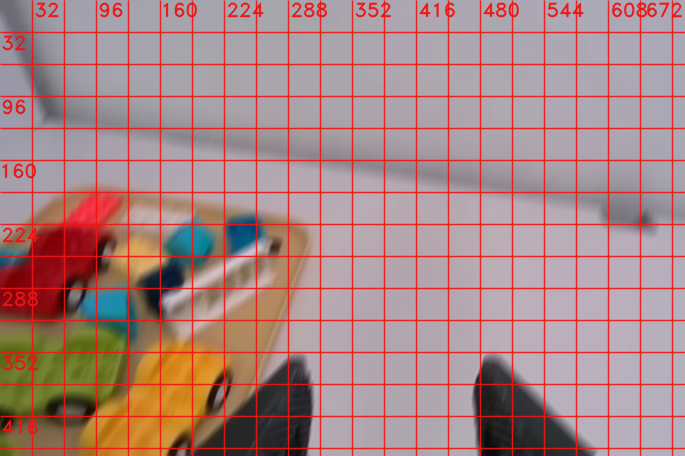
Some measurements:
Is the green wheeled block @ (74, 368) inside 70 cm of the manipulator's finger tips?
Yes
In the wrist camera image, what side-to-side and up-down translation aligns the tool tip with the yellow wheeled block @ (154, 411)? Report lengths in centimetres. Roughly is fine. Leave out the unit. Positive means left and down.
(15, 18)
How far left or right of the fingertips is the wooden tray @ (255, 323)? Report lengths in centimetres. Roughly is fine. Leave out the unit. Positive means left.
11
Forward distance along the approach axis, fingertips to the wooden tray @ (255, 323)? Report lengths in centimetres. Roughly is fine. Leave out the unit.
24
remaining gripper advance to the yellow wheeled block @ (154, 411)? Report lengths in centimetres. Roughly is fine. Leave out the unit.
14
